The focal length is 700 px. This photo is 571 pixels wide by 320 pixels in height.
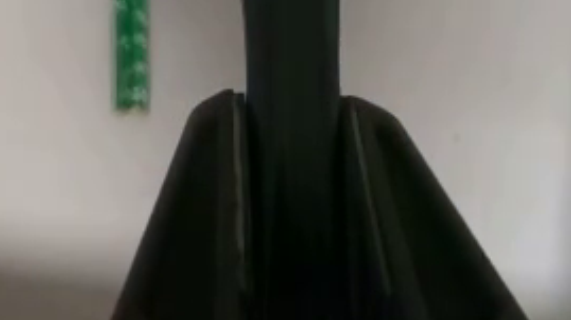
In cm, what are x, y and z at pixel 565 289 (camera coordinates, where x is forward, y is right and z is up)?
(33.5, 13.1, -6.1)

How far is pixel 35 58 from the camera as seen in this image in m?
0.332

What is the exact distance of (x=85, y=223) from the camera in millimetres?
341

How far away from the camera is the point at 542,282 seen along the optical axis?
0.334 metres

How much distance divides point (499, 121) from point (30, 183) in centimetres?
22.8

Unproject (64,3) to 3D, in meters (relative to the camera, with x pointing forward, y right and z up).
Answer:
(0.329, -0.108, 0.077)

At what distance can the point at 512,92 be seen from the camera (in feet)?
1.064

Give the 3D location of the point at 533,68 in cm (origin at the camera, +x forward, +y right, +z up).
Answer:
(32.2, 11.3, 4.2)

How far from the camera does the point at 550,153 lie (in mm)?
324

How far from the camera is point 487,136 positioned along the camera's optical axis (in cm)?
32.7

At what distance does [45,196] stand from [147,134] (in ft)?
0.199

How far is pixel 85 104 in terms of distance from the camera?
13.22 inches

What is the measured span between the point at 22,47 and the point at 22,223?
0.289 feet

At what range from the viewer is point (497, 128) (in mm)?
327

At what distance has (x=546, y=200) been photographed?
1.072 feet
